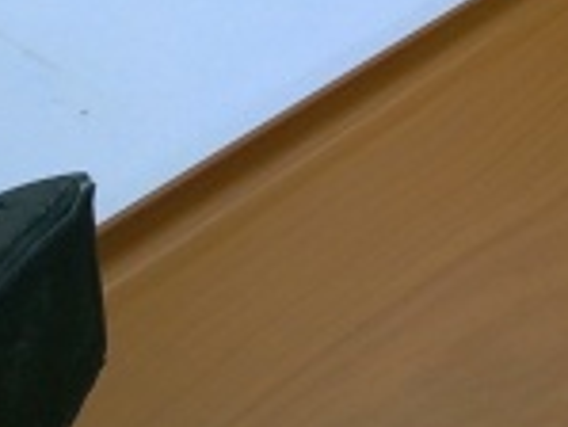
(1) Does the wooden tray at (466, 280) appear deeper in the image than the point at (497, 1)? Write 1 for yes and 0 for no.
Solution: 0
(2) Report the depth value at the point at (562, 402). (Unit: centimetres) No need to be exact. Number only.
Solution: 18
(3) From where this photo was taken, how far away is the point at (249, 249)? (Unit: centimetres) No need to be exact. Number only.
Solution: 22
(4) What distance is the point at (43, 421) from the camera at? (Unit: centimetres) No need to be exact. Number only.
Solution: 9
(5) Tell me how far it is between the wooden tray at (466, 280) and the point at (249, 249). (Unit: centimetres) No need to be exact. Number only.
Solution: 6
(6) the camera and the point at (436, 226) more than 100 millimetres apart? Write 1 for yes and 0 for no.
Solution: 1
